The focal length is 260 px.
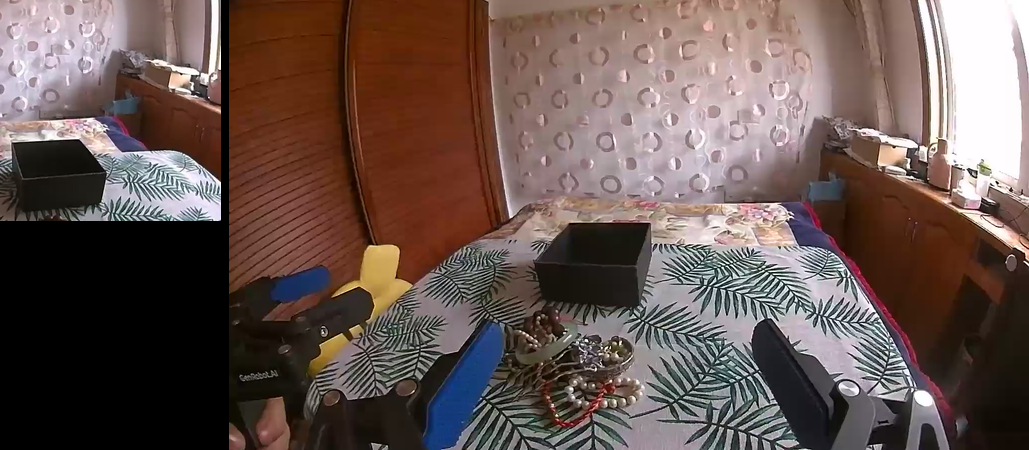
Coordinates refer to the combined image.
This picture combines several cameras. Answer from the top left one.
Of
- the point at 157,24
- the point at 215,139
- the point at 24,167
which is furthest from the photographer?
the point at 157,24

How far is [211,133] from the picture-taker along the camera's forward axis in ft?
5.147

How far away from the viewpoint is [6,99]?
6.899 feet

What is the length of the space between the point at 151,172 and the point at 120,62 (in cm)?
211.3

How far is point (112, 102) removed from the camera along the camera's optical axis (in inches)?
82.88

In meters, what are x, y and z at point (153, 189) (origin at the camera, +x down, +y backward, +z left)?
(0.139, -0.454, -0.084)

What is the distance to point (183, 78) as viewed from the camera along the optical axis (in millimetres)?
2000

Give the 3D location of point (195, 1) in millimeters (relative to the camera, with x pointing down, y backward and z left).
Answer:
(-987, -2115, -836)

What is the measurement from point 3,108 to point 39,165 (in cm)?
185.4

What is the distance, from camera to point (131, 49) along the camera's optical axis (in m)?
2.566

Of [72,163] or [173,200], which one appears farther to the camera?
[72,163]

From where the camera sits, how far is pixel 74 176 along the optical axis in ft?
1.141

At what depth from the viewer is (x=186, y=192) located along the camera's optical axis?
1.522 feet

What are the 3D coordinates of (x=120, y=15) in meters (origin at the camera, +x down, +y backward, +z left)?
(-0.933, -2.433, -0.158)

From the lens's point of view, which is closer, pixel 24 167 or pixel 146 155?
pixel 24 167

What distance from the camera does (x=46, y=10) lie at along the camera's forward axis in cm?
207.6

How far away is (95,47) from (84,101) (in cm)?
52.6

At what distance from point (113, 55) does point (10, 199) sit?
7.387 feet

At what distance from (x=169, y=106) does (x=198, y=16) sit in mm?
914

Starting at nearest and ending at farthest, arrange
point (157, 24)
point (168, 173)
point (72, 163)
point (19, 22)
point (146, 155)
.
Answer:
1. point (72, 163)
2. point (168, 173)
3. point (146, 155)
4. point (19, 22)
5. point (157, 24)

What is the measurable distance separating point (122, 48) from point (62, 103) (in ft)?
2.687

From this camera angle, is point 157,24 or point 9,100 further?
point 157,24

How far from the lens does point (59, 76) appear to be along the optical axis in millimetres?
2273
